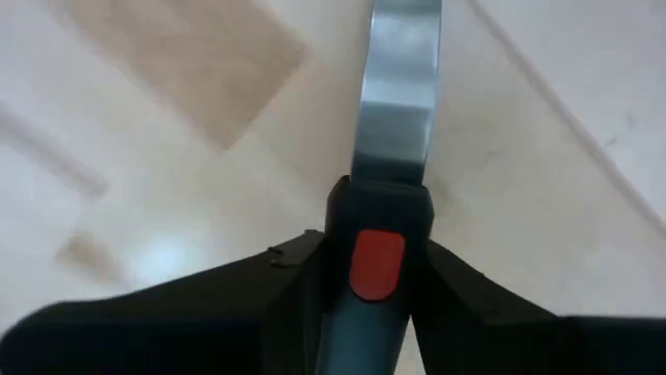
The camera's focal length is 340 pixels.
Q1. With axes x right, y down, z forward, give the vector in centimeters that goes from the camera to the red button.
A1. 1.0, 1.6, 8.1

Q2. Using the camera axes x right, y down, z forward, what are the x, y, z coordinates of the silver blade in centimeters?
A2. 1.7, -2.9, 8.8

